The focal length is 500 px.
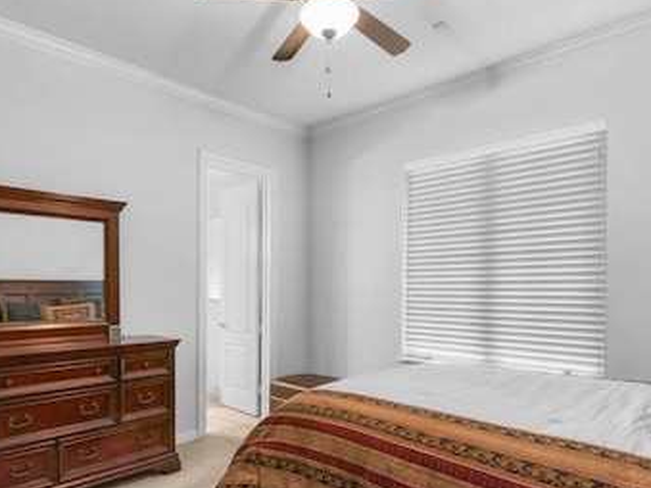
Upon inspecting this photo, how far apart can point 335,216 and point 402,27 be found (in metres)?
2.09

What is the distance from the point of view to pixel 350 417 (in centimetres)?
207

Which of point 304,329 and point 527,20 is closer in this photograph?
point 527,20

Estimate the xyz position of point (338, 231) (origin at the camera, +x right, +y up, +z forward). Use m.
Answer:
(0.12, 0.13, 4.80)

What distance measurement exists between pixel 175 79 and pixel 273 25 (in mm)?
1188

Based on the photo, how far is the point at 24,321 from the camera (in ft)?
10.1

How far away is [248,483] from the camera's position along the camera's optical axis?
2.17 metres

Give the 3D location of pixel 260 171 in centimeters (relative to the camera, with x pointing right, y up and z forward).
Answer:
(-62, 68, 465)

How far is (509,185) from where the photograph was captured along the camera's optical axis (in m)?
3.70

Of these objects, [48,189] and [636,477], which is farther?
[48,189]

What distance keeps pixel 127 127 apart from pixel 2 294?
144 cm

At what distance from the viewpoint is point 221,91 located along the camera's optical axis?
13.4 ft

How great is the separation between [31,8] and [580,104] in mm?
3432

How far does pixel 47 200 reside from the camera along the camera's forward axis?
3.18m

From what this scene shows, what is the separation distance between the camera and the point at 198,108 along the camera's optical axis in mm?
4147

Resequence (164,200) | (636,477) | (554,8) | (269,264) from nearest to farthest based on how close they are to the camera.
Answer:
(636,477) → (554,8) → (164,200) → (269,264)

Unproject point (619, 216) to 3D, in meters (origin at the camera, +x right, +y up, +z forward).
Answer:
(1.81, 0.18, 3.14)

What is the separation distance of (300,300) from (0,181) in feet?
9.10

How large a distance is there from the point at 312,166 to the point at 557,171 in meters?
2.40

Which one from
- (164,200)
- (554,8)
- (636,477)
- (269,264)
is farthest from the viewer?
(269,264)

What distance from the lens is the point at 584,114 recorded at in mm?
3286

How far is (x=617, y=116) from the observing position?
3.16m

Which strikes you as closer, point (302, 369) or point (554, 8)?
point (554, 8)
